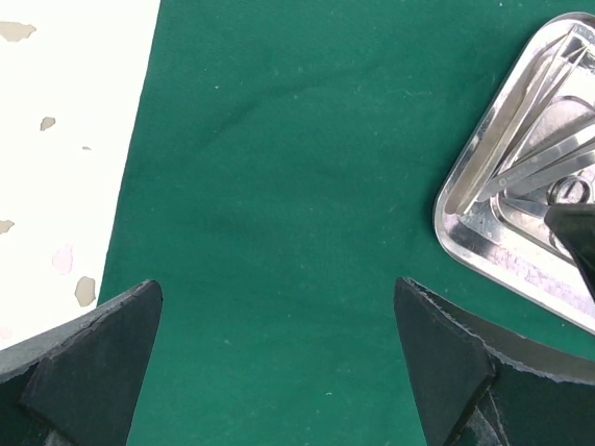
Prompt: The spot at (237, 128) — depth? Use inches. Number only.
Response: 9.0

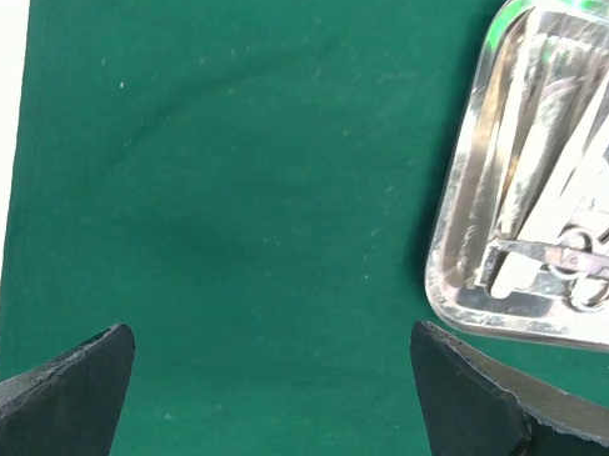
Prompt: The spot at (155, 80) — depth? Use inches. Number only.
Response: 7.9

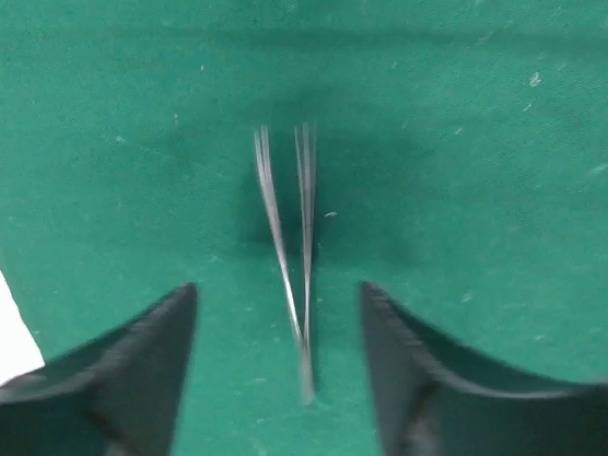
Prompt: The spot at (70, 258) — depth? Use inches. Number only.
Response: 7.6

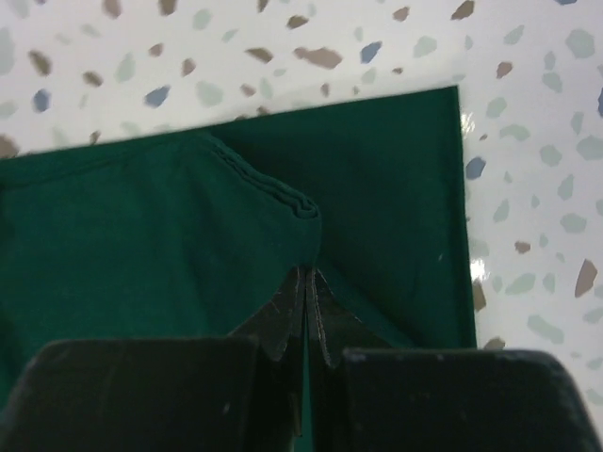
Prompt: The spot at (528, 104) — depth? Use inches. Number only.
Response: 9.4

